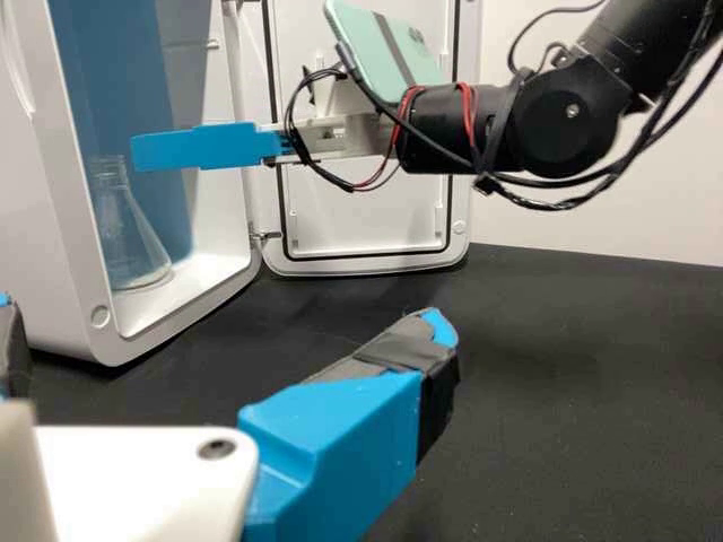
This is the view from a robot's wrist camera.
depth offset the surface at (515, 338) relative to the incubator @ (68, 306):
8 cm
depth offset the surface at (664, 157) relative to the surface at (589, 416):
29 cm
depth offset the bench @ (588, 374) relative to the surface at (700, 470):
11 cm
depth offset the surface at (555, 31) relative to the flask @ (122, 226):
12 cm
